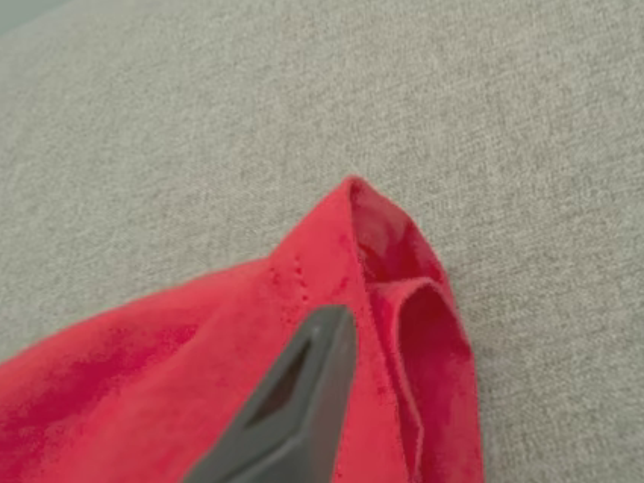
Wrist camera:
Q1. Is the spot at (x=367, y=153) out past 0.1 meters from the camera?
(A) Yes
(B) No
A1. (A)

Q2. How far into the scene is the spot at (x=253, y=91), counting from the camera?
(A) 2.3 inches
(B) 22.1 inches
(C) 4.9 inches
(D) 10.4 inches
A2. (D)

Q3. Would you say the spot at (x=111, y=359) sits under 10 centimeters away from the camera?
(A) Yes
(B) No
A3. (B)

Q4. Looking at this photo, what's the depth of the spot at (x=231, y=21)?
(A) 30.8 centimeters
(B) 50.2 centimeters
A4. (A)

